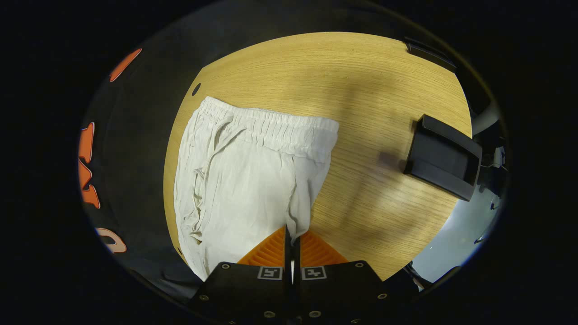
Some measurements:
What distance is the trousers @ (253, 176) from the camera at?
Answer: 17.0 cm
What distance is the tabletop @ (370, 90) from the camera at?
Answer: 11.6 cm
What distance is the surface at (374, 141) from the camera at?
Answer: 11.5 cm
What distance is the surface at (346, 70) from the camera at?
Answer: 12.9 cm
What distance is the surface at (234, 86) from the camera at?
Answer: 22.9 cm
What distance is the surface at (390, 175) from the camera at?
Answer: 10.6 cm
